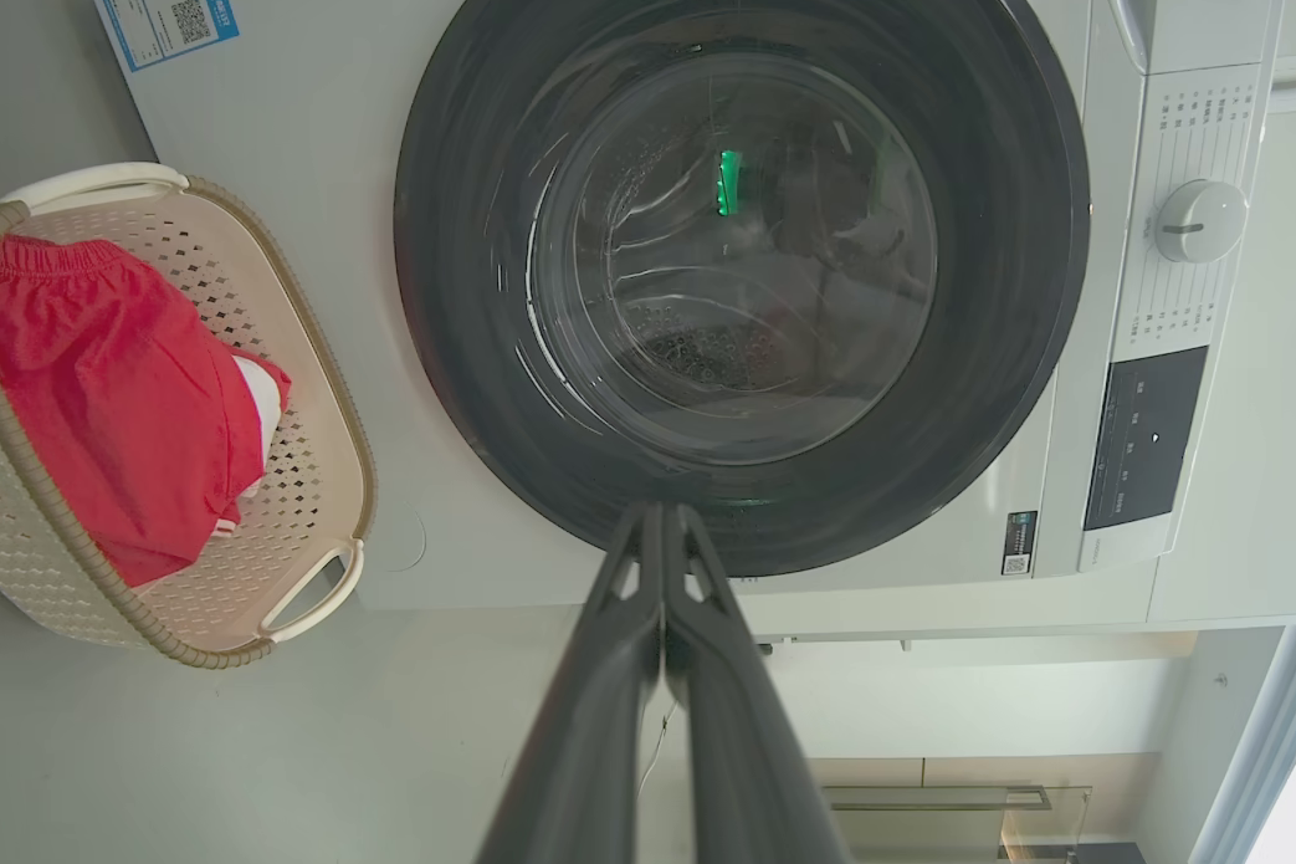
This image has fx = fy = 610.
Input: Going by the picture, should the dial be shifted right or left to make it more off-centre?
1) right
2) left
Output: 1
Input: With 12 o'clock as straight ahead, which is closer to the direction of the dial for a viewer at the camera looking where it looks: 3 o'clock or 9 o'clock?
1) 3 o'clock
2) 9 o'clock
Output: 1
